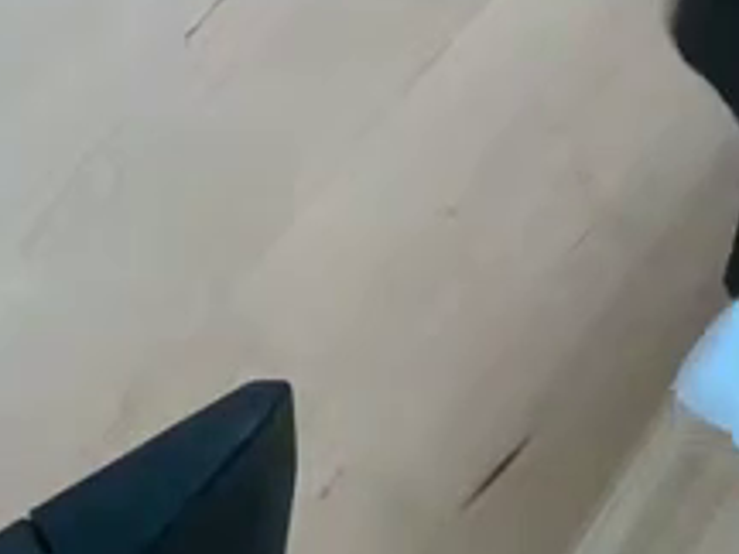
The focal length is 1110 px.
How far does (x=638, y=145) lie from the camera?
366 millimetres

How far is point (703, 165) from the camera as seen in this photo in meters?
0.366

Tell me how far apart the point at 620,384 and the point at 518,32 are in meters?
0.123

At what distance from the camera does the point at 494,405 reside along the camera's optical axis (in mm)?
344

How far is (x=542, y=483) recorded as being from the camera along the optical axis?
33.9 centimetres

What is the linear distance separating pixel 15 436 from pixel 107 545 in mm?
274

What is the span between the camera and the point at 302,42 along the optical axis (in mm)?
364

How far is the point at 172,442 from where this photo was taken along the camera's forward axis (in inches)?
3.60

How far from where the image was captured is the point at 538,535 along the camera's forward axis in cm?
33.6

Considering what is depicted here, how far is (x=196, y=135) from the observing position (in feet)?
1.165

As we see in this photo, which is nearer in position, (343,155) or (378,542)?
(378,542)

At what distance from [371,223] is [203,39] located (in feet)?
0.267

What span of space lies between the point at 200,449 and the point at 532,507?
26.3 centimetres

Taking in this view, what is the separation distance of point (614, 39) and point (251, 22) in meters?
0.123

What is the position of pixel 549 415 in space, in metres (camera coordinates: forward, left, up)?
(0.344, -0.057, -0.043)

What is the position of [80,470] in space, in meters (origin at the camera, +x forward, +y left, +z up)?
(0.331, 0.083, -0.056)

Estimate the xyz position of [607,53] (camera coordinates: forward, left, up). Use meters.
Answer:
(0.372, -0.082, 0.077)

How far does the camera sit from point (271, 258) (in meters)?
0.349

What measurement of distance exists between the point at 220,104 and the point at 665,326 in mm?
160
